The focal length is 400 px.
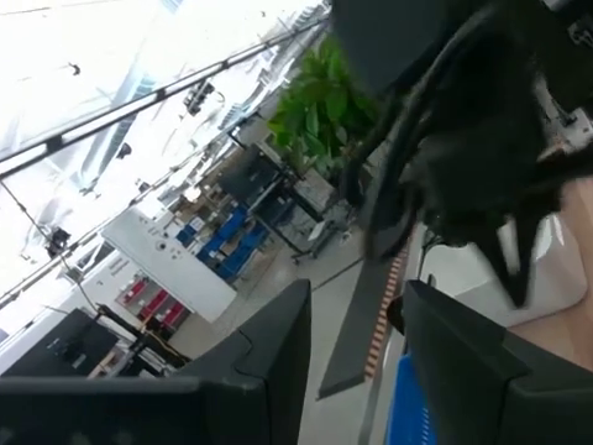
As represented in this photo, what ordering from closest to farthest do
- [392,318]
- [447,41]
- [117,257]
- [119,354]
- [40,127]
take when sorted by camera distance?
[447,41] → [392,318] → [119,354] → [40,127] → [117,257]

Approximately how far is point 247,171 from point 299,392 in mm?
4692

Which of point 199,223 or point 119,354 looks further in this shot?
point 199,223

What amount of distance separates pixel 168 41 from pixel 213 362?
4882mm

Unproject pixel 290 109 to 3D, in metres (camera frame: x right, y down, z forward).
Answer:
(-0.007, -0.157, 0.560)

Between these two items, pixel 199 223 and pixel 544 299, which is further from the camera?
pixel 199 223

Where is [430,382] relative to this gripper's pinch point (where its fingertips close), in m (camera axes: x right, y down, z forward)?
(0.012, 0.014, -0.025)

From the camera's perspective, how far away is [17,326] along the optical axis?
4.28 metres

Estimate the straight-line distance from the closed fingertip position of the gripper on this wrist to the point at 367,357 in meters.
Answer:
2.40

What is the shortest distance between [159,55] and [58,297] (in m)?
2.87

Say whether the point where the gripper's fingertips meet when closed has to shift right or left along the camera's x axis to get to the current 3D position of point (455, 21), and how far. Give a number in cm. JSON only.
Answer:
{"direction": "right", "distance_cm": 5.4}

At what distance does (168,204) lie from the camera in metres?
5.05

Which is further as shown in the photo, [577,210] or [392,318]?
[392,318]

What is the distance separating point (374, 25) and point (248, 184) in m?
4.58

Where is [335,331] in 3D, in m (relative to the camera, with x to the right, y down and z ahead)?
(0.290, 0.803, 2.919)

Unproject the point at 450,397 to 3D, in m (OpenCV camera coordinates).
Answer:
(0.030, 0.034, 0.074)

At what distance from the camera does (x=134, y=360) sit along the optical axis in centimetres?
309.6

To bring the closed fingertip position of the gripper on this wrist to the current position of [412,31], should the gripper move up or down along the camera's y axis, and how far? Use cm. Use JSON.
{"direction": "up", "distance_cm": 10.7}

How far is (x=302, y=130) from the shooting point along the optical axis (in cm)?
57.3

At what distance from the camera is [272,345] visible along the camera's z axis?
6.8 cm

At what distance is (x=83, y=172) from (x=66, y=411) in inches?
209.13

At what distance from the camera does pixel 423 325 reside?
0.284 feet

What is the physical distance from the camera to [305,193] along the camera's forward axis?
4.86m

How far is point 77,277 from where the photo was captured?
183.44 inches

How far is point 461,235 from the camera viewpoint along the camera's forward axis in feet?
0.84

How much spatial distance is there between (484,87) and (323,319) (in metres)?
3.19

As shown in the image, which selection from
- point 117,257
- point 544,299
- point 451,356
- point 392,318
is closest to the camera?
point 451,356
